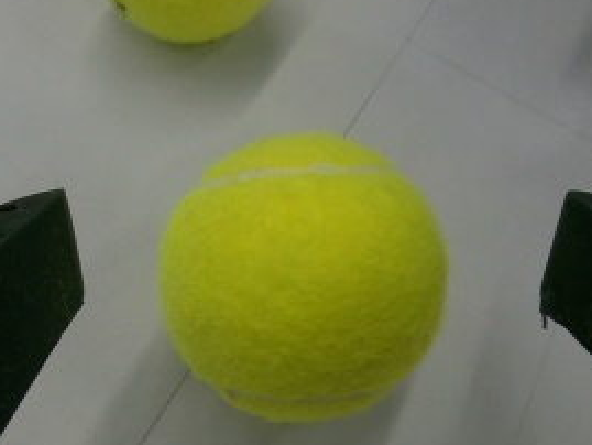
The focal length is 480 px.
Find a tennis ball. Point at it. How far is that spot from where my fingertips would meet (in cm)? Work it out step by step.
Where the fingertips would meet: pixel (302, 228), depth ≈ 10.8 cm
Tennis ball: pixel (302, 274), depth ≈ 8.4 cm
Ahead = object depth − fingertip depth = 8.4 − 10.8 = -2.4 cm
Right of the fingertips ≈ -0.1 cm
Down from the fingertips ≈ 0.9 cm
Total distance = √(ahead² + right² + down²) = √((-2.4)² + (-0.1)² + 0.9²) = 2.6 cm
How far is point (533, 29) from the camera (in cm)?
20.7
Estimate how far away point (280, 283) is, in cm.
8.4
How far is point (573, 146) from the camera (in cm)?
18.5
